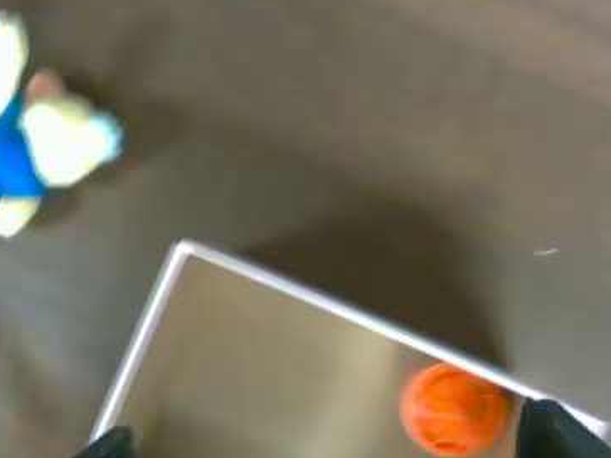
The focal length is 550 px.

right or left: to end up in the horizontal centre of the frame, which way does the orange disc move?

left

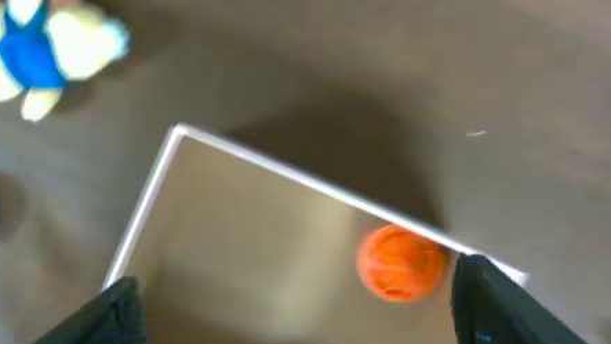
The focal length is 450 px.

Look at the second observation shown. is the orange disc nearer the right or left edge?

right

